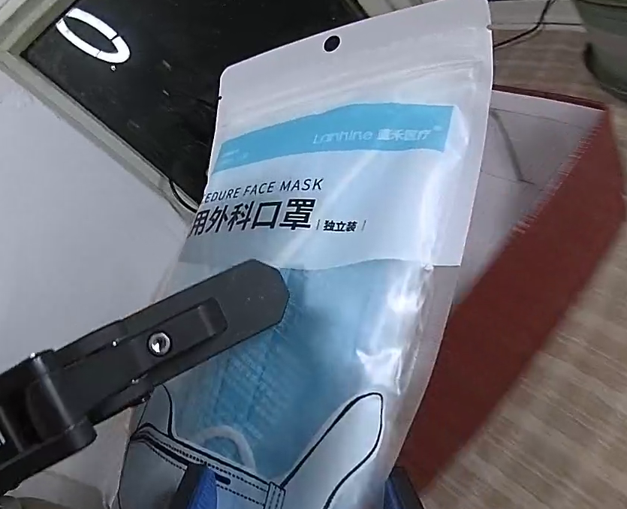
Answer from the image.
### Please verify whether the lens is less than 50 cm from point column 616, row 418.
yes

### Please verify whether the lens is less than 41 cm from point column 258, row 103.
yes

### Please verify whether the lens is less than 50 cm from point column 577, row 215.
yes

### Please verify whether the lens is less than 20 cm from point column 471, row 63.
yes

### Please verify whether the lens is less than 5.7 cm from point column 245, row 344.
no

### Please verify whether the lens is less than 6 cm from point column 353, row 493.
no

